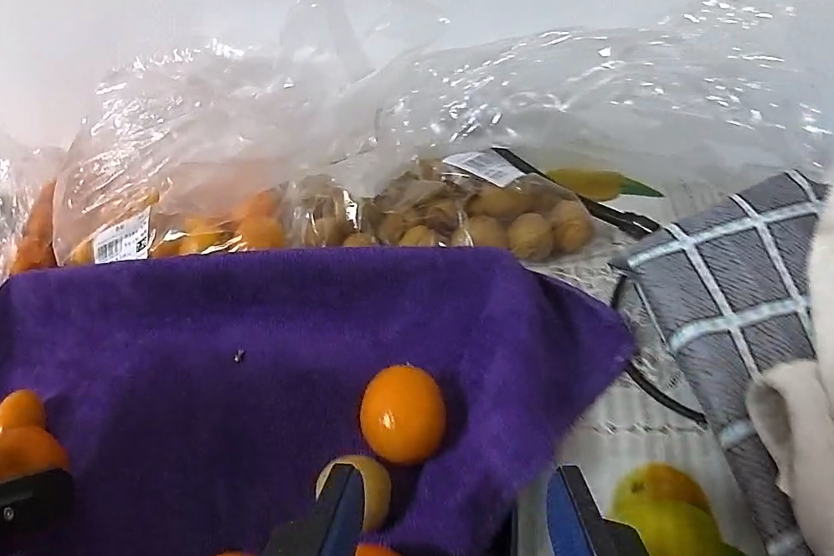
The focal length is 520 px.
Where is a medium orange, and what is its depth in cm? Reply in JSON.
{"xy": [400, 404], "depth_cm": 17.8}
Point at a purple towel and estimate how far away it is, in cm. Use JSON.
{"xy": [200, 388], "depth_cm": 22.0}
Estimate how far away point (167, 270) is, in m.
0.233
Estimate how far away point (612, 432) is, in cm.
19.9
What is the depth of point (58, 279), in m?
0.240
